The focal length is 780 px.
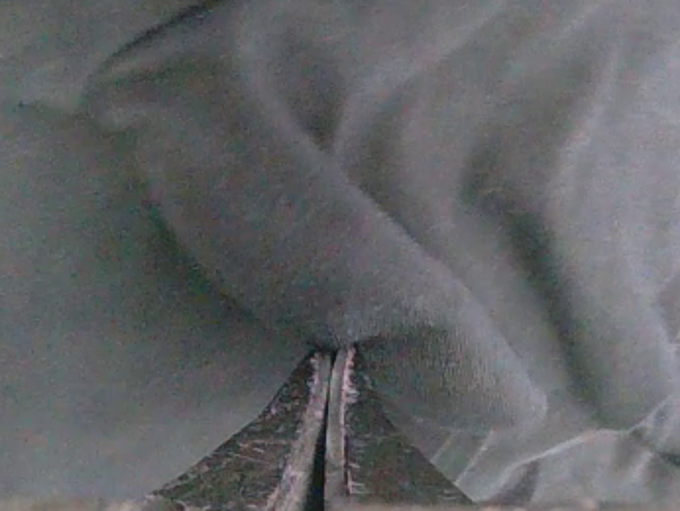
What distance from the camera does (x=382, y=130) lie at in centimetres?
14.9

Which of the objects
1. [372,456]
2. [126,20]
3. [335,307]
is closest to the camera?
[372,456]

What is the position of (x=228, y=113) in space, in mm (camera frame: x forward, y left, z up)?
(128, 18, 23)

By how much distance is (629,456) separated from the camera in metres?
0.261

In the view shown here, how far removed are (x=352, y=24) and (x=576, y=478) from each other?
0.180 meters

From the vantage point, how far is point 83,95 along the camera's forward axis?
12.4cm

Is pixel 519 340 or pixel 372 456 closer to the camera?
pixel 372 456

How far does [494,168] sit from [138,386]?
0.282 feet

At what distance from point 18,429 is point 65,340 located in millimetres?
20

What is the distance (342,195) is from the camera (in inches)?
5.47

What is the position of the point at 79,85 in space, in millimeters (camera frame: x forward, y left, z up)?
(122, 41, 27)

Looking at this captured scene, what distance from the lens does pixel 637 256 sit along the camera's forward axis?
0.193m

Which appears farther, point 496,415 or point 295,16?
point 496,415

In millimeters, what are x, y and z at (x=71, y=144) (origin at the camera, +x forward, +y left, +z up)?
(127, 43, 18)

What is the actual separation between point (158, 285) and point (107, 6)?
5.1 cm

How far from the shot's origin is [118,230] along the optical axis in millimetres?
136

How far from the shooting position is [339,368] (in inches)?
5.24

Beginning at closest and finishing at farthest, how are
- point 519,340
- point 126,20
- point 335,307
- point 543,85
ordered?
point 126,20 → point 335,307 → point 543,85 → point 519,340

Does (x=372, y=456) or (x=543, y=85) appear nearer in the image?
(x=372, y=456)

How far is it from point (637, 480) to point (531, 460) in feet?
0.233

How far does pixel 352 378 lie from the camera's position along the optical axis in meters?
0.126

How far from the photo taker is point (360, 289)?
0.142 meters

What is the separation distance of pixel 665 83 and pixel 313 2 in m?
0.092
